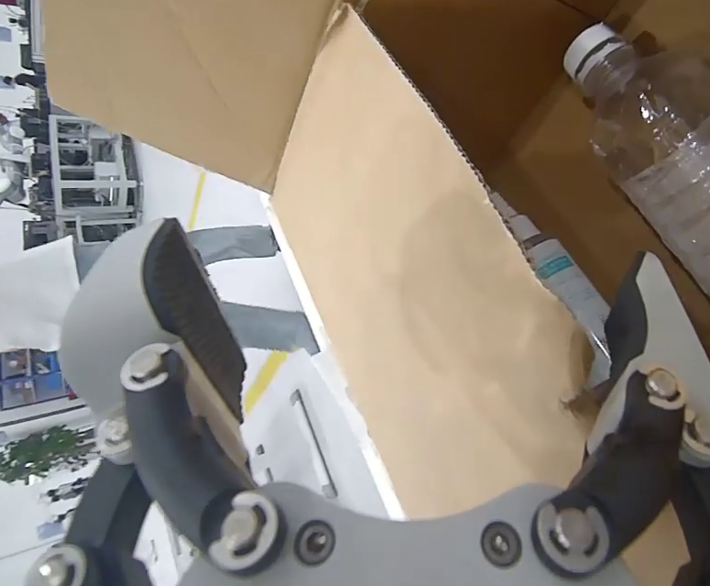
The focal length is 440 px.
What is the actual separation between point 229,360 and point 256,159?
135 millimetres

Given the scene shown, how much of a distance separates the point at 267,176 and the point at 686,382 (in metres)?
0.201

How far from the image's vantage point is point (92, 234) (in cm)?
476.2

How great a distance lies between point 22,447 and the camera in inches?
183.78

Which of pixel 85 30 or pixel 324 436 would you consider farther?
pixel 324 436

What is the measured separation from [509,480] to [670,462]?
0.065 meters

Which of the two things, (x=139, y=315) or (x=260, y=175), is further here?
(x=260, y=175)

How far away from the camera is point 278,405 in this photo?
231.2 cm

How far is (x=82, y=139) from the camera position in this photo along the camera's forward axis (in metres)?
4.756

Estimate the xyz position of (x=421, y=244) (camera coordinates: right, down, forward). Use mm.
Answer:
(22, -16, 146)

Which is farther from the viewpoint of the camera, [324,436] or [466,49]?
[324,436]

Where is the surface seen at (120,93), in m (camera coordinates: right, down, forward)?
(-0.107, -0.090, 0.199)

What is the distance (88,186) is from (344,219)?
5.266 m

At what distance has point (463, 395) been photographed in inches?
5.53

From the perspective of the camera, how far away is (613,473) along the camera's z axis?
6.6 cm

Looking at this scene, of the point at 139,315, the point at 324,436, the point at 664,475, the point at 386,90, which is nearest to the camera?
the point at 664,475

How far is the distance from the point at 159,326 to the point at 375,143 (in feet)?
0.336

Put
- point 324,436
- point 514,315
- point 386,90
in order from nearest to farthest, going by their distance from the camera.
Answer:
point 514,315 → point 386,90 → point 324,436

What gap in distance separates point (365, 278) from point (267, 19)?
0.376 ft

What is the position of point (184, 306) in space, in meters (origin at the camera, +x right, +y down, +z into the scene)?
(-0.037, 0.003, 0.102)

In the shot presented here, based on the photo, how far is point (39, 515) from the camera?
488.8 cm

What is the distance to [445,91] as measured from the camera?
0.219 m

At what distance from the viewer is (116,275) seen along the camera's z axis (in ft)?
0.309
